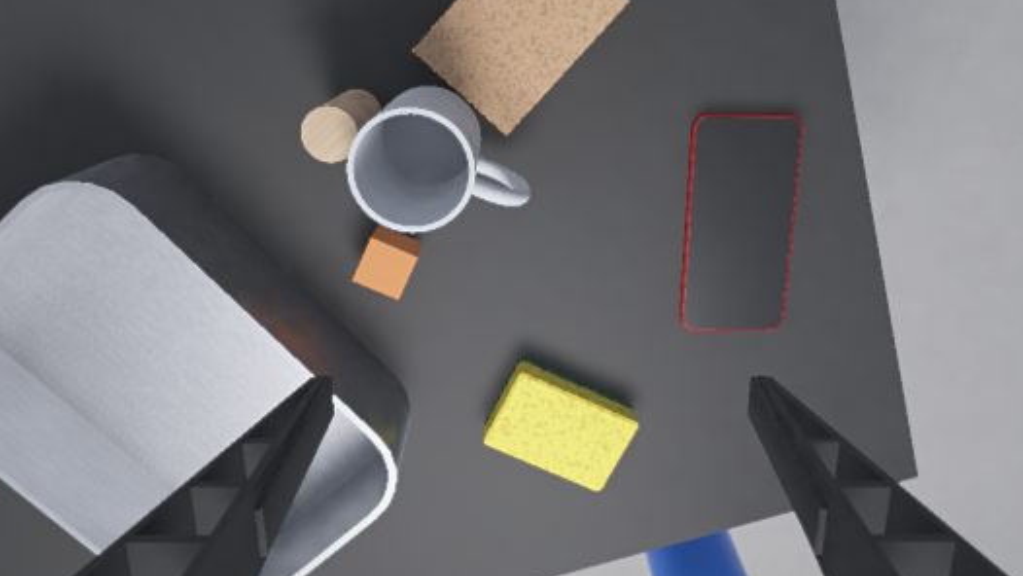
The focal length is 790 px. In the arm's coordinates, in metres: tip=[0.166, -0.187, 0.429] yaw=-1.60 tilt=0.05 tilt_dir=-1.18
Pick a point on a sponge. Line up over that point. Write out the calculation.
Sponge: at (559, 425)
Going straight down, the gripper lands at: (515, 122)
Error right in the picture ≈ 0.029 m
Error up in the picture ≈ -0.221 m
Picture right, in the arm's axes = (cos(yaw), sin(yaw)) = (cos(-1.60), sin(-1.60)) = (-0.029, -1.000)
Picture up, in the arm's axes = (-sin(yaw), cos(yaw)) = (1.000, -0.029)
Move = error right × picture right + error up × picture up = 0.029 × (-0.029, -1.000) + (-0.221) × (1.000, -0.029) = (-0.222, -0.023) m
Target = tip + move = (0.166, -0.187) + (-0.222, -0.023) = (-0.056, -0.210) m
Distance to move = √((-0.222)² + (-0.023)²) = 0.223 m
Already lined up (within 0.02 m)? 0.223 ≥ 0.02, so no
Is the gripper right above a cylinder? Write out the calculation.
Cylinder: at (337, 125)
Going straight down, the gripper lands at: (515, 122)
Error right in the picture ≈ -0.101 m
Error up in the picture ≈ 0.008 m
Picture right, in the arm's axes = (cos(yaw), sin(yaw)) = (cos(-1.60), sin(-1.60)) = (-0.029, -1.000)
Picture up, in the arm's axes = (-sin(yaw), cos(yaw)) = (1.000, -0.029)
Move = error right × picture right + error up × picture up = -0.101 × (-0.029, -1.000) + 0.008 × (1.000, -0.029) = (0.011, 0.101) m
Target = tip + move = (0.166, -0.187) + (0.011, 0.101) = (0.177, -0.086) m
Distance to move = √(0.011² + 0.101²) = 0.102 m
Lined up (within 0.02 m)? 0.102 ≥ 0.02, so no
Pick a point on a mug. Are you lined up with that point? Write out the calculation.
Mug: at (424, 162)
Going straight down, the gripper lands at: (515, 122)
Error right in the picture ≈ -0.062 m
Error up in the picture ≈ -0.031 m
Picture right, in the arm's axes = (cos(yaw), sin(yaw)) = (cos(-1.60), sin(-1.60)) = (-0.029, -1.000)
Picture up, in the arm's axes = (-sin(yaw), cos(yaw)) = (1.000, -0.029)
Move = error right × picture right + error up × picture up = -0.062 × (-0.029, -1.000) + (-0.031) × (1.000, -0.029) = (-0.029, 0.063) m
Target = tip + move = (0.166, -0.187) + (-0.029, 0.063) = (0.137, -0.124) m
Distance to move = √((-0.029)² + 0.063²) = 0.069 m
Lined up (within 0.02 m)? 0.069 ≥ 0.02, so no
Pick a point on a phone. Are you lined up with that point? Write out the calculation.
Phone: at (740, 220)
Going straight down, the gripper lands at: (515, 122)
Error right in the picture ≈ 0.159 m
Error up in the picture ≈ -0.074 m
Picture right, in the arm's axes = (cos(yaw), sin(yaw)) = (cos(-1.60), sin(-1.60)) = (-0.029, -1.000)
Picture up, in the arm's axes = (-sin(yaw), cos(yaw)) = (1.000, -0.029)
Move = error right × picture right + error up × picture up = 0.159 × (-0.029, -1.000) + (-0.074) × (1.000, -0.029) = (-0.079, -0.157) m
Target = tip + move = (0.166, -0.187) + (-0.079, -0.157) = (0.087, -0.344) m
Distance to move = √((-0.079)² + (-0.157)²) = 0.176 m
Lined up (within 0.02 m)? 0.176 ≥ 0.02, so no
